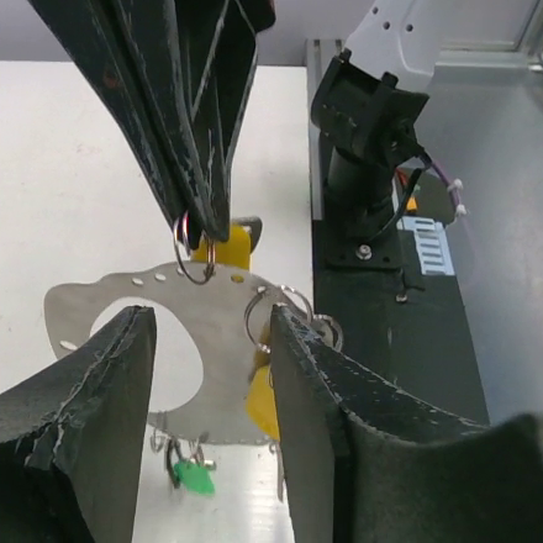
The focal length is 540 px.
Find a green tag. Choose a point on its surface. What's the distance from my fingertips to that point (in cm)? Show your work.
Where the fingertips would meet: at (208, 319), depth ≈ 14.9 cm
Green tag: at (191, 472), depth ≈ 37.9 cm
Ahead = object depth - fingertip depth = 37.9 - 14.9 = 23.0 cm
Right of the fingertips ≈ -1.4 cm
Down from the fingertips ≈ 13.7 cm
Distance = √(ahead² + right² + down²) = √(23.0² + (-1.4)² + 13.7²) = 26.8 cm
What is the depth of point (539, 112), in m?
0.64
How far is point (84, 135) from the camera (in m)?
0.62
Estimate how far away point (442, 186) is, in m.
0.56
